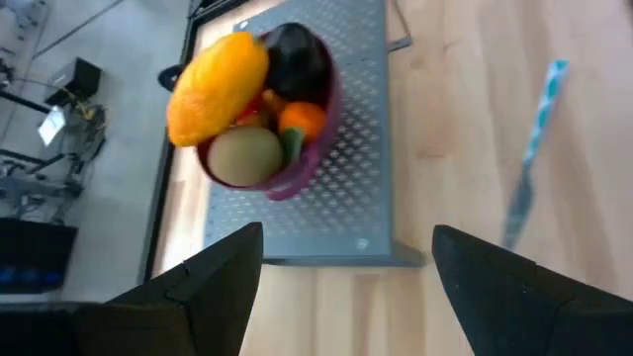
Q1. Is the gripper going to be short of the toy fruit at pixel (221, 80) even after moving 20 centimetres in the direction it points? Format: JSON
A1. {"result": false}

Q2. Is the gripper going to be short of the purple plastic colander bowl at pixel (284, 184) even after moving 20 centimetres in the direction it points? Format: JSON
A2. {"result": false}

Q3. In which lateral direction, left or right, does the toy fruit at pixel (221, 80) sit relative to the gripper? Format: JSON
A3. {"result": "left"}

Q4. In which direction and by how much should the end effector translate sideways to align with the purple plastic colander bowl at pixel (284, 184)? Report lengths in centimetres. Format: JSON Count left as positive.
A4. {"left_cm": 3.8}

